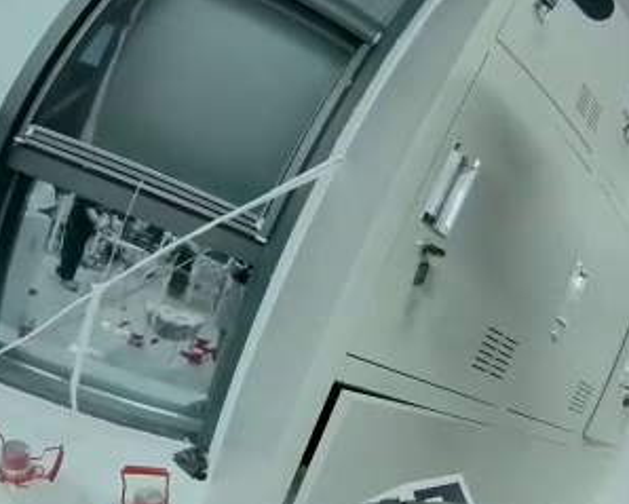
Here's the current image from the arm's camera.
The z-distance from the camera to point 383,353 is 0.331 m.
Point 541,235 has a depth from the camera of 0.389 m.
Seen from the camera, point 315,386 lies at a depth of 0.314 m.
